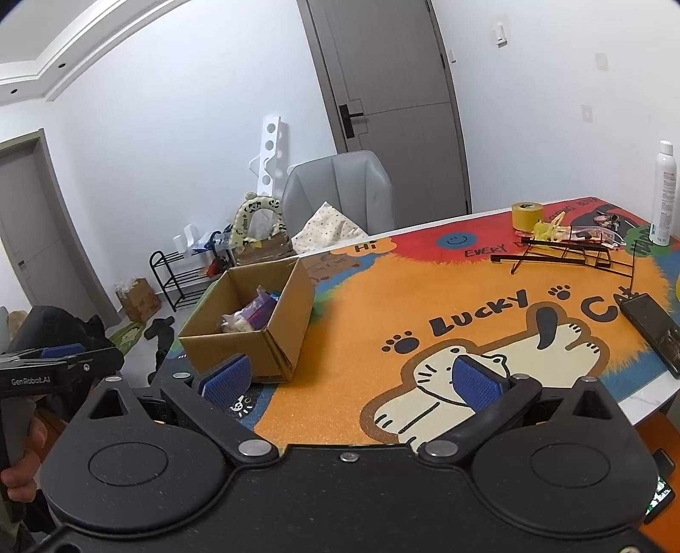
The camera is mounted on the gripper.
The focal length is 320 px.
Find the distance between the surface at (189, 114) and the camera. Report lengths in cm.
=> I'd estimate 183.4 centimeters.
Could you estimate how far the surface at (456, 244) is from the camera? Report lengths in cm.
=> Close to 68.1 centimeters.
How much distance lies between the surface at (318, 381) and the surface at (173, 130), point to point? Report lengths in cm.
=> Around 226.5 centimeters.
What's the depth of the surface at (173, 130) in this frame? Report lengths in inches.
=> Approximately 73.8 inches.
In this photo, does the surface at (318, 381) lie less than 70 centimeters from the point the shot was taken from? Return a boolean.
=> True
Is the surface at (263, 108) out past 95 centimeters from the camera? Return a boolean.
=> True
